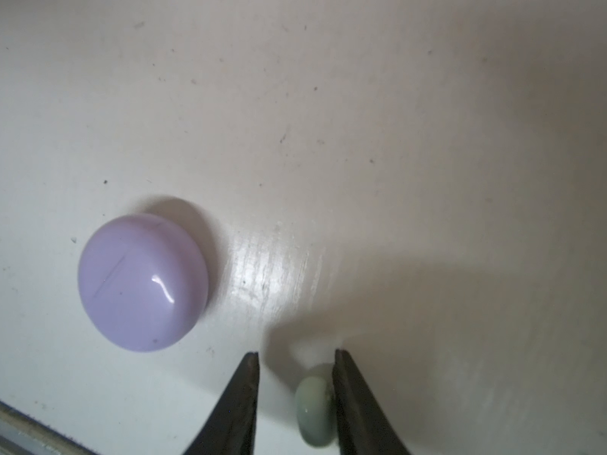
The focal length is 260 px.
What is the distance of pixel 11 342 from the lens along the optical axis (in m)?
0.13

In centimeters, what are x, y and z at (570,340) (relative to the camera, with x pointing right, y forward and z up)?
(8.5, 8.5, -3.4)

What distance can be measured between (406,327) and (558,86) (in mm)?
84

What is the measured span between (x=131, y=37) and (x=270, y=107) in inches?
2.48

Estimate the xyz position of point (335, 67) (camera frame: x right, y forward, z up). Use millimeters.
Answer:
(11, 85, 51)

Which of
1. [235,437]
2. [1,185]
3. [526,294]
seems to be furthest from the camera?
[1,185]

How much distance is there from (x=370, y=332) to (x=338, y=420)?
2.9 centimetres

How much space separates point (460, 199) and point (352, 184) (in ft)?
0.11

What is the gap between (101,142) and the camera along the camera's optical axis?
0.341 feet

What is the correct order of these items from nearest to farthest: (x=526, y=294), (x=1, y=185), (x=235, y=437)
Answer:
(x=235, y=437)
(x=526, y=294)
(x=1, y=185)

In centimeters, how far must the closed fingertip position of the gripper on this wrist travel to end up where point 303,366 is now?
0.9

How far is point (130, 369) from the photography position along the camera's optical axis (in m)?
0.12

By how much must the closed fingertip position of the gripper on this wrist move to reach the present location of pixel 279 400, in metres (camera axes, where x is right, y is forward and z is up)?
(-0.007, 0.011, -0.019)

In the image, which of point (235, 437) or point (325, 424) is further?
point (325, 424)

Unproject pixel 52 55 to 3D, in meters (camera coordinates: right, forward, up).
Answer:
(-0.106, 0.103, 0.068)

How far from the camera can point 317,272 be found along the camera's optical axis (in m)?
0.10

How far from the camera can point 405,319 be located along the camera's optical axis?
93 millimetres

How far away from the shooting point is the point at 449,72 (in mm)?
80

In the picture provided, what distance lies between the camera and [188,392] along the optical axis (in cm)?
11.4

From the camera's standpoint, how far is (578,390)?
0.09 metres

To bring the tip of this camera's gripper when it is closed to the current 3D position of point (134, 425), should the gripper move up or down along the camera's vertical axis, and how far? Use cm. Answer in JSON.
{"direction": "down", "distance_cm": 4.1}

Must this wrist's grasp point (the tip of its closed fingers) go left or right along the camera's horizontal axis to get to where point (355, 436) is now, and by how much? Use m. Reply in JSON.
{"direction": "right", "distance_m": 0.016}

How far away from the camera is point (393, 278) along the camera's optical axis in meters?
0.09

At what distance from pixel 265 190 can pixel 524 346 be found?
10.1 cm

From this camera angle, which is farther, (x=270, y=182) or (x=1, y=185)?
(x=1, y=185)

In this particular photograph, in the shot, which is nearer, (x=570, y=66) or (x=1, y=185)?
(x=570, y=66)

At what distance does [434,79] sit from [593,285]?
0.254ft
